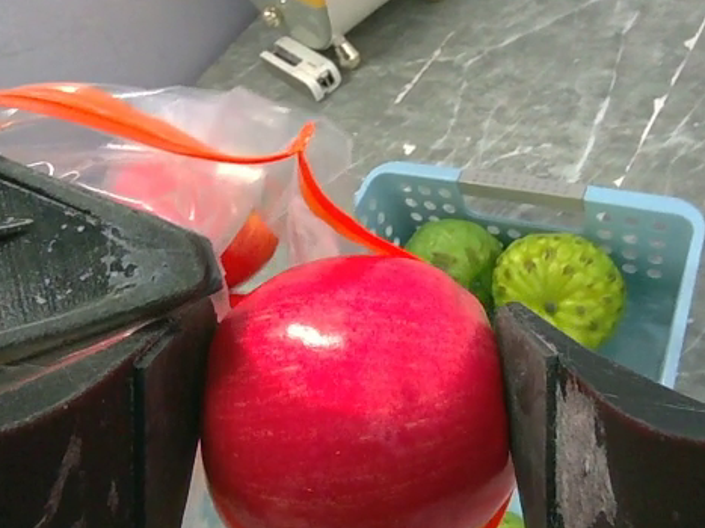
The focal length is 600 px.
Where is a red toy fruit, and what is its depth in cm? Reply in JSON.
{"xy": [355, 423], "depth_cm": 10.9}
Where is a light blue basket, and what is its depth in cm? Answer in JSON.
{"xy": [652, 234], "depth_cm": 33.8}
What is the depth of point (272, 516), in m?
0.110
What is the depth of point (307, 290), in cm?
12.5
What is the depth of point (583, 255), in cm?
33.3
